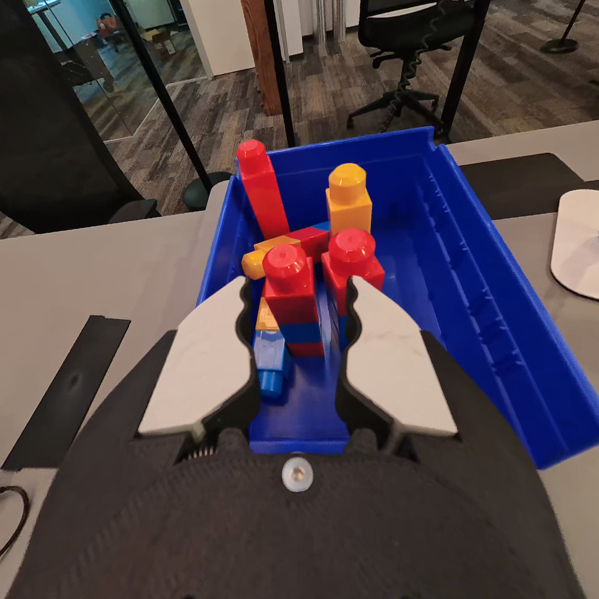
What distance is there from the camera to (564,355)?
0.419 ft

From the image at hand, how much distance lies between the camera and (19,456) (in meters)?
0.287

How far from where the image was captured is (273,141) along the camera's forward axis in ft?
6.514

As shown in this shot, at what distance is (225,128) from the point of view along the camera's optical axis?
2244 millimetres

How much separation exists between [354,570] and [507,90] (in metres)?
2.890

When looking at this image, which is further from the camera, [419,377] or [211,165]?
[211,165]

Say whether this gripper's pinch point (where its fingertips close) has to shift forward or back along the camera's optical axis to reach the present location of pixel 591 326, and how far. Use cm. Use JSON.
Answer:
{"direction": "forward", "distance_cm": 8.5}

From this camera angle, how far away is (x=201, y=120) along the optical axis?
7.958ft

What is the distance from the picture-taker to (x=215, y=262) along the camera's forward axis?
0.675ft

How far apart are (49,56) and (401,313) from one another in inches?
35.76

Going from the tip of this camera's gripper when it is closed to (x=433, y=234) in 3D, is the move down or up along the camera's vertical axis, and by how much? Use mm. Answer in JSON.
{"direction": "up", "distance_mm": 54}

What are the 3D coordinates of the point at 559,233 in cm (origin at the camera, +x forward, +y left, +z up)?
(28.1, -29.1, 7.4)

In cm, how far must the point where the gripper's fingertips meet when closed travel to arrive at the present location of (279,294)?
2.1

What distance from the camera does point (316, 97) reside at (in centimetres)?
231.2

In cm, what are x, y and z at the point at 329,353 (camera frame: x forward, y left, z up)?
(25.0, -3.0, -5.3)

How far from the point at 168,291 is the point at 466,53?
2.000m

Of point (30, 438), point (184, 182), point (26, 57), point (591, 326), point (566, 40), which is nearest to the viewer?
point (591, 326)

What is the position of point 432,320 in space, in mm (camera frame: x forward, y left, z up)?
(251, -133, -21)

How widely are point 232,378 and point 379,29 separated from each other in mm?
1997

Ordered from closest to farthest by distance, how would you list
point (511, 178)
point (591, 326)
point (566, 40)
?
point (591, 326)
point (511, 178)
point (566, 40)

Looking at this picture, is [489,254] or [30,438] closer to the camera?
[489,254]

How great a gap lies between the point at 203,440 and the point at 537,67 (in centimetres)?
332.3

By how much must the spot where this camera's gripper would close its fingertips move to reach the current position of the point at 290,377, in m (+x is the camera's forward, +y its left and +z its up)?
(0.102, 0.008, -0.086)

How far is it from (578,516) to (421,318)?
0.165 m

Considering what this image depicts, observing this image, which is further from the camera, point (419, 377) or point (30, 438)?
point (30, 438)

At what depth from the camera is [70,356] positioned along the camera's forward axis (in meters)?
0.352

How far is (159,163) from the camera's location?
2070mm
